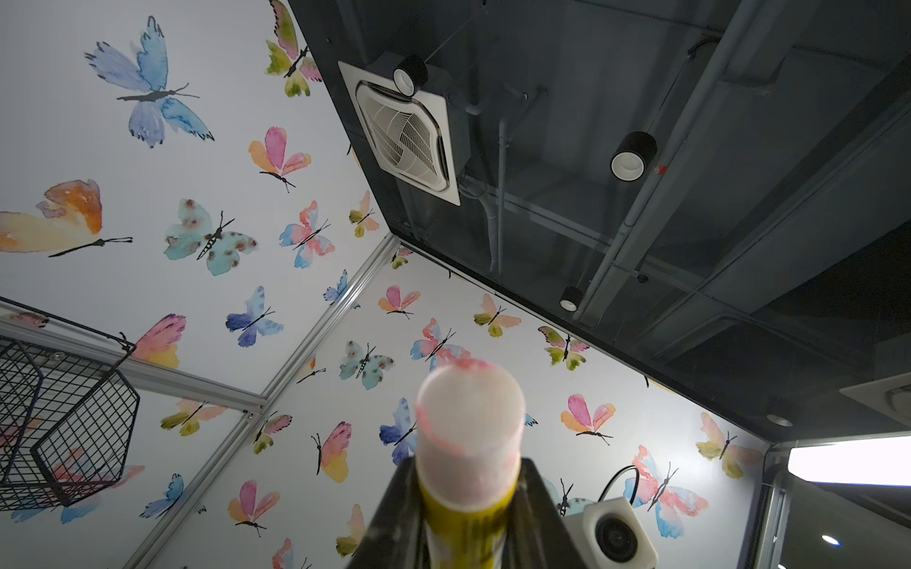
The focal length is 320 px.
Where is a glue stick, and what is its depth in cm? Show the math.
Pixel: (476, 380)
Opposite edges: (415, 463), (520, 465)
Apparent span = sqrt((520 - 415)**2 + (465 - 463)**2) = 105 px
Actual span ~ 2.1 cm
Distance from the camera = focal length * actual span / apparent span = 320 * 2.1 / 105 = 6.4 cm
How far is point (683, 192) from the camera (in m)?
1.669
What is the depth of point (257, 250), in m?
0.620
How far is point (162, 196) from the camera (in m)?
0.461
